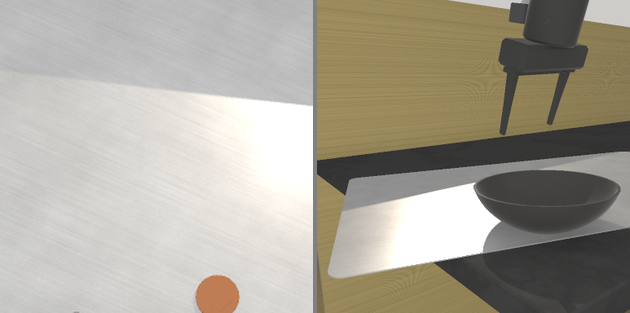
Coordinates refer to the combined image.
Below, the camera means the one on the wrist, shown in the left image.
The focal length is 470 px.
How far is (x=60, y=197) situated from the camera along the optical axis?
256 mm

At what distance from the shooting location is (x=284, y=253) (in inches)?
9.26

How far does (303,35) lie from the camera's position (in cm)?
28.7

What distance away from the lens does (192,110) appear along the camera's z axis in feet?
0.891

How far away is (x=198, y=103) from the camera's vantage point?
0.896 feet

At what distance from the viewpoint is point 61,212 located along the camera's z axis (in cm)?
25.3

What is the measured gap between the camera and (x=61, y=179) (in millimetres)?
260
